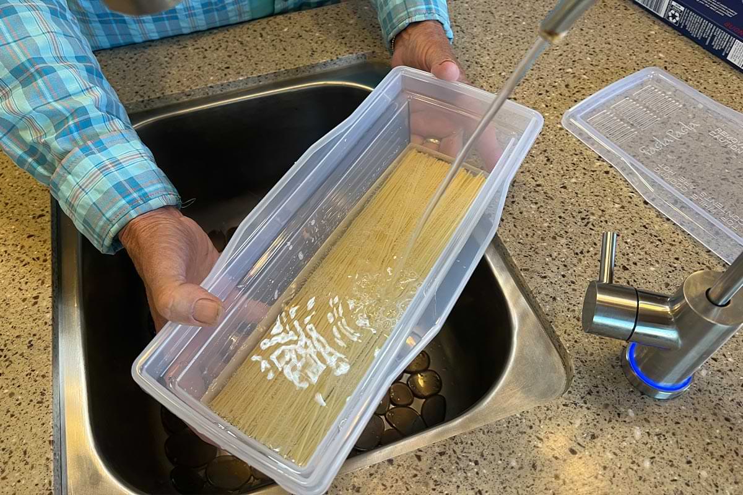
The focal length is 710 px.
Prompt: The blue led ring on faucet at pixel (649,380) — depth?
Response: The camera sees the blue led ring on faucet at pixel (649,380) at a depth of 0.502 metres.

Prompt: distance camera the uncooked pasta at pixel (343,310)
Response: From where the picture was taken, the uncooked pasta at pixel (343,310) is about 0.581 metres away.

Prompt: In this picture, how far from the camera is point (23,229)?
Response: The camera sees point (23,229) at a depth of 0.627 metres.

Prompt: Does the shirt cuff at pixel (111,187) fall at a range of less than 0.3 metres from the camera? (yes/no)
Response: no

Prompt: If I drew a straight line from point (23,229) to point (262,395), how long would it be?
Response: Between point (23,229) and point (262,395), the distance is 0.274 metres.

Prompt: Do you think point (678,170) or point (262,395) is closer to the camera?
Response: Of point (262,395) and point (678,170), the one nearer the lens is point (262,395).

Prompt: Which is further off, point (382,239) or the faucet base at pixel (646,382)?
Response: Of the pair point (382,239) and the faucet base at pixel (646,382), the one farther out is point (382,239).

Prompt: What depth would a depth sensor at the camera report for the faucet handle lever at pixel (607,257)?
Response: The range from the camera to the faucet handle lever at pixel (607,257) is 0.486 metres.

